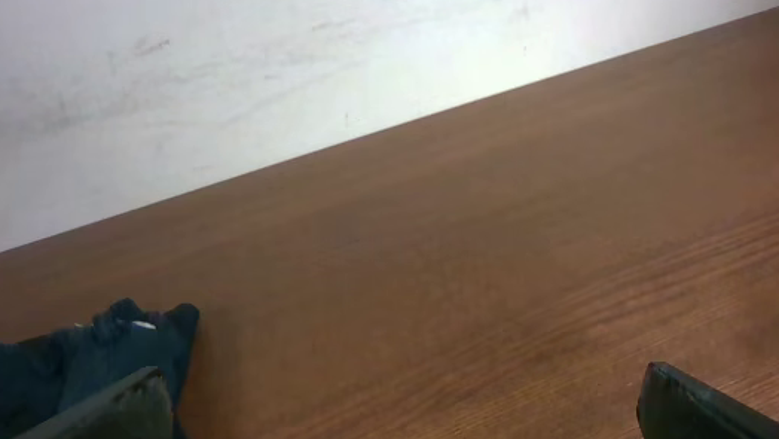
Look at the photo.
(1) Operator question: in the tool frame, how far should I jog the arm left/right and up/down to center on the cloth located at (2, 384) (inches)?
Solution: Left 10 inches / down 6 inches
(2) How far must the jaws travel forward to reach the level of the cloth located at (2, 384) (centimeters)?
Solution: 16 centimeters
